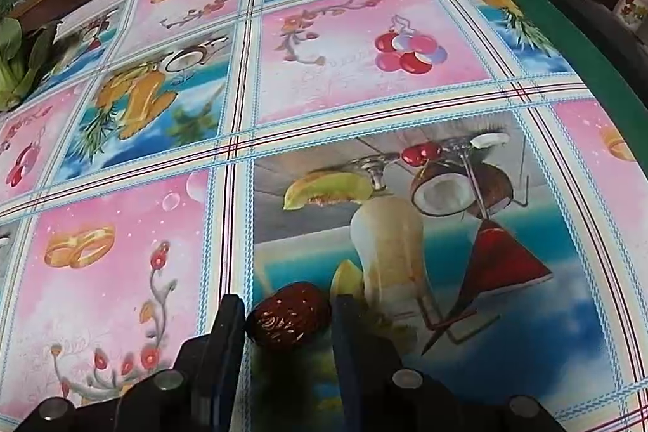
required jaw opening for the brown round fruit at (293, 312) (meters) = 0.019
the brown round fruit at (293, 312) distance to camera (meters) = 0.123
